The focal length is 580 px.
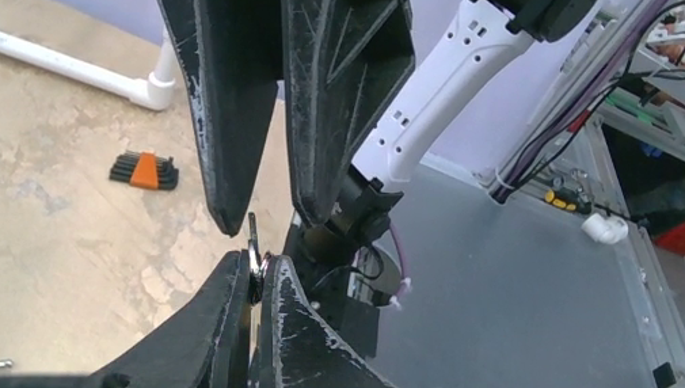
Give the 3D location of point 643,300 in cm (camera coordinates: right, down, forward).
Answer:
(44.0, 15.5, 90.3)

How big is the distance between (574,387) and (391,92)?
647 mm

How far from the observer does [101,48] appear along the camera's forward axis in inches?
31.04

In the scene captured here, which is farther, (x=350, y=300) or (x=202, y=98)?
(x=350, y=300)

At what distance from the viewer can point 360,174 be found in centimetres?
58.2

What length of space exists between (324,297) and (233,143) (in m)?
0.502

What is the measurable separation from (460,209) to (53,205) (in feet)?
1.804

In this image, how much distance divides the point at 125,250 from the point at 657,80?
0.704 m

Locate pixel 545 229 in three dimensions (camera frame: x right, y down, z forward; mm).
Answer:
(309, 54, 928)

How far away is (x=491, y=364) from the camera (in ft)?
2.266

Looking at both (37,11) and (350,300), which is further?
(37,11)

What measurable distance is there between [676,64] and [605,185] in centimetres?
33.0

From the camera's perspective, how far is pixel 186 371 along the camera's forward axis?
7.5 cm

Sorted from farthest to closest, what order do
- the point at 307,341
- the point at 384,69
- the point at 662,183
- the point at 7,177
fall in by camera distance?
the point at 662,183, the point at 7,177, the point at 384,69, the point at 307,341

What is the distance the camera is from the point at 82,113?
688mm

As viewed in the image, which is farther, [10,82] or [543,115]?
[543,115]

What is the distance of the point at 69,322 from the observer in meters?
0.512

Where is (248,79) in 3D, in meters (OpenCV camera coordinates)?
(-0.029, -0.035, 0.176)

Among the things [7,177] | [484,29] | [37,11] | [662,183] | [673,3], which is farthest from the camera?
[662,183]

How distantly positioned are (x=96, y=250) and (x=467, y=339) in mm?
426

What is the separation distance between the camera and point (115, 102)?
2.380 feet

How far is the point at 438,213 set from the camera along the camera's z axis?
84.1cm

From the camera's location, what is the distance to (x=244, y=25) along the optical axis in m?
0.180
